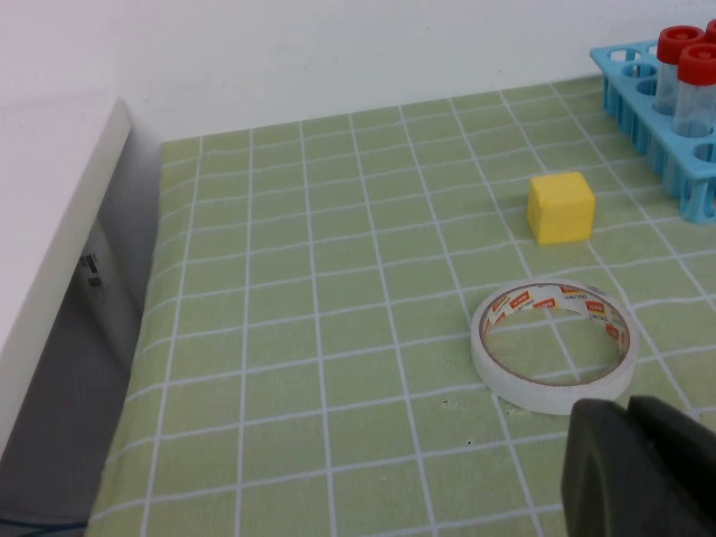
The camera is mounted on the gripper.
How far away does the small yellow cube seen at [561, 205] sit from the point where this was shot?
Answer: 48.7cm.
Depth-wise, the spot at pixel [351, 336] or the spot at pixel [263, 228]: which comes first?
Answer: The spot at pixel [351, 336].
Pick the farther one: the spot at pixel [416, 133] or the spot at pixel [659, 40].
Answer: The spot at pixel [416, 133].
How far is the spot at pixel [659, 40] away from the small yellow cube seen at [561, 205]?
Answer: 14.6cm.
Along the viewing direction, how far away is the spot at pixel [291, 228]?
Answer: 56.8cm.
